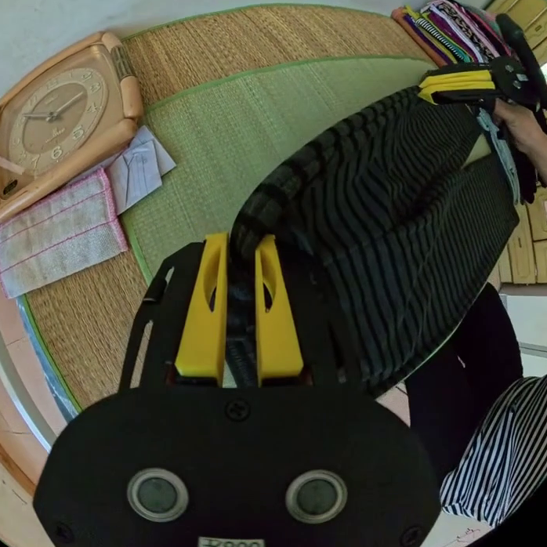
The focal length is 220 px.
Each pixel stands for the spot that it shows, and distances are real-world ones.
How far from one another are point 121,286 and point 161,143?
234 millimetres

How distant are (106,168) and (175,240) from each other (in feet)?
0.56

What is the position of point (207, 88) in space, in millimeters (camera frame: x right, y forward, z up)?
(-105, 285, 323)

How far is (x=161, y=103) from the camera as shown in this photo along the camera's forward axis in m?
0.27

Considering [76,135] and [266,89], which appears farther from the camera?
[266,89]

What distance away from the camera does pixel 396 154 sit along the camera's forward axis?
0.36m

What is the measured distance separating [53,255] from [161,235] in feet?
0.61

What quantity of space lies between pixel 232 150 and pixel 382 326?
0.38 metres

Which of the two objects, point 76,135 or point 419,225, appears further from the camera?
point 419,225

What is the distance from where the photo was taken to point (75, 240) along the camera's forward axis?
0.23 meters

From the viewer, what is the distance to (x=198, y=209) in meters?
0.30

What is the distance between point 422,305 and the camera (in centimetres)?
37.9

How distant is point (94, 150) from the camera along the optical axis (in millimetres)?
201

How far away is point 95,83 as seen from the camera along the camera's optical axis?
202mm

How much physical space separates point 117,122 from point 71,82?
0.20 m

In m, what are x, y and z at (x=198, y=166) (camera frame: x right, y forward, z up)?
(-0.110, 0.292, 0.161)

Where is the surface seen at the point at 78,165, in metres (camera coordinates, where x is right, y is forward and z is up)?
(-0.268, 0.201, 0.145)

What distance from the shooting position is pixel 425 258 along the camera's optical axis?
36.8 cm

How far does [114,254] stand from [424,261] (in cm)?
52.3

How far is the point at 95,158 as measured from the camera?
213 mm

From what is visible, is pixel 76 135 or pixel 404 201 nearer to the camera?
pixel 76 135
